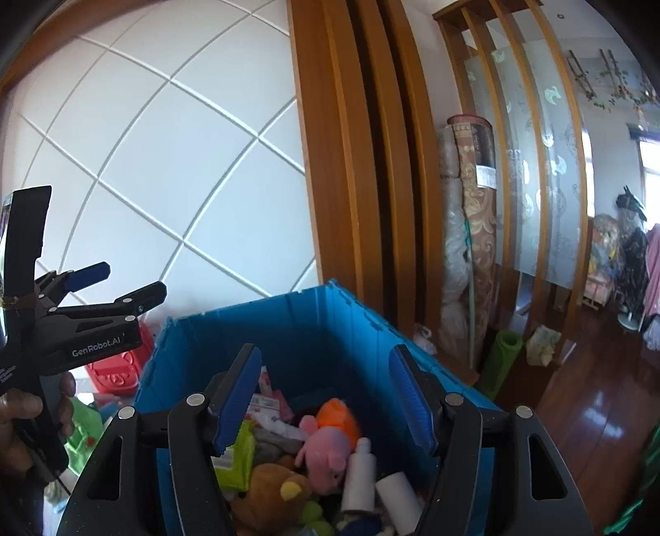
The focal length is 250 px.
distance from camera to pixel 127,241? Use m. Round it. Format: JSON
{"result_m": 0.65}
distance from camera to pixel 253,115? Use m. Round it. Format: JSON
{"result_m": 0.68}
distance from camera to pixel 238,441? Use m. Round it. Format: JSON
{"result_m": 0.29}
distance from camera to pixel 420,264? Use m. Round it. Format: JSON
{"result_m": 0.92}
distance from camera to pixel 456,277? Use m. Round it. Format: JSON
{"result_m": 0.93}
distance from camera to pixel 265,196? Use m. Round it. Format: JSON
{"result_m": 0.78}
